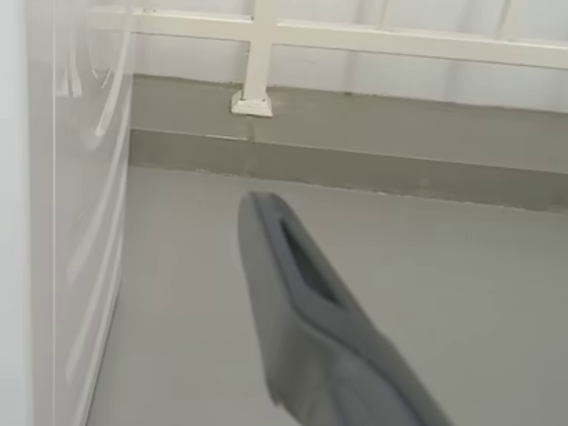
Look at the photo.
1. Which would the camera see as farther away: point (x=163, y=266) or the white railing at (x=510, y=44)? Return JSON.
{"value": "white railing at (x=510, y=44)"}
2. Find the distance between point (x=149, y=97) and the camera. Use metres. Return JSON.
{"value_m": 1.36}
3. Quick one: depth of point (x=84, y=127)? Use metres. Return JSON.
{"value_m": 0.47}
4. Determine the distance from point (x=367, y=31) to point (x=163, y=266). Use metres. Return JSON.
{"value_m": 0.63}
5. Range to point (x=207, y=173)? Use metres. Return JSON.
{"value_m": 1.27}
6. depth from camera for point (x=407, y=415)
Use metres. Return JSON.
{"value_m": 0.07}
